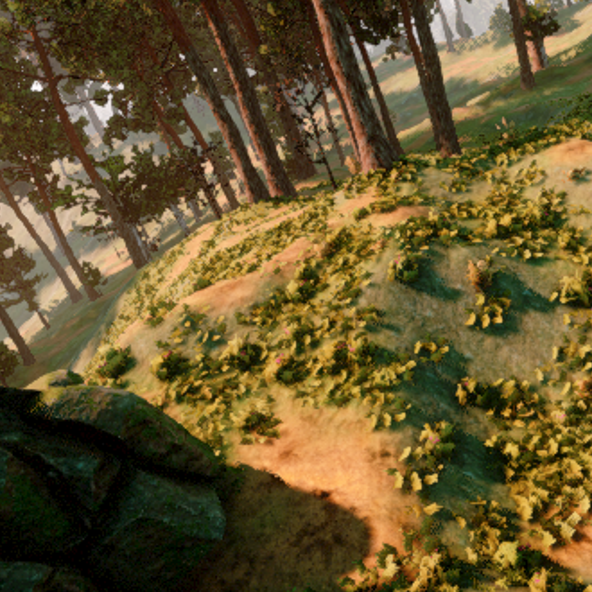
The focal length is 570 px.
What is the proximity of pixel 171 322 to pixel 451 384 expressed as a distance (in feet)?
20.9

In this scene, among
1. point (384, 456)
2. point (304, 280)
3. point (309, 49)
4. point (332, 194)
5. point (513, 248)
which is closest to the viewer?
point (384, 456)

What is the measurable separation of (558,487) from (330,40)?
40.0ft

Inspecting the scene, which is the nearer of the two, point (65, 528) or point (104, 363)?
point (65, 528)

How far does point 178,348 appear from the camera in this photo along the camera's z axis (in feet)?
42.8

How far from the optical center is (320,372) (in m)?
11.2

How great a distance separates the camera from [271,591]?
26.8ft

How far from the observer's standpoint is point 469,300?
11555mm

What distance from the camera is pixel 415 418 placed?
32.1 ft

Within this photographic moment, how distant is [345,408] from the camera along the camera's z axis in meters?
10.3

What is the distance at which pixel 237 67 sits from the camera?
31.2 metres

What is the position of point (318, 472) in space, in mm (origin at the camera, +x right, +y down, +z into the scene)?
(438, 2663, 9445)

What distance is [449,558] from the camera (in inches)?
295

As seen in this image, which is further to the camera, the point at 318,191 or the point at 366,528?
the point at 318,191

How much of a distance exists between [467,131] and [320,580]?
3605 cm

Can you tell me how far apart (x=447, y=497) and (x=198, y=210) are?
7179cm

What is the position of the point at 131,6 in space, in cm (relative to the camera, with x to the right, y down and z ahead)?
(-1185, -2143, 4215)

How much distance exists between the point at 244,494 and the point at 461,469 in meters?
3.39

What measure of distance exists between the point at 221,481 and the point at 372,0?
110 ft

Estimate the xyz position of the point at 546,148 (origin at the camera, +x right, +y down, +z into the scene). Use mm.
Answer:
(6835, -4024, 14393)

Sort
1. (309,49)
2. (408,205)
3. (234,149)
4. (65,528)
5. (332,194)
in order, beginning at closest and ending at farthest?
(65,528) → (408,205) → (332,194) → (234,149) → (309,49)

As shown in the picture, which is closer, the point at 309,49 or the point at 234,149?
the point at 234,149

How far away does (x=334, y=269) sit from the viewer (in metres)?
13.1
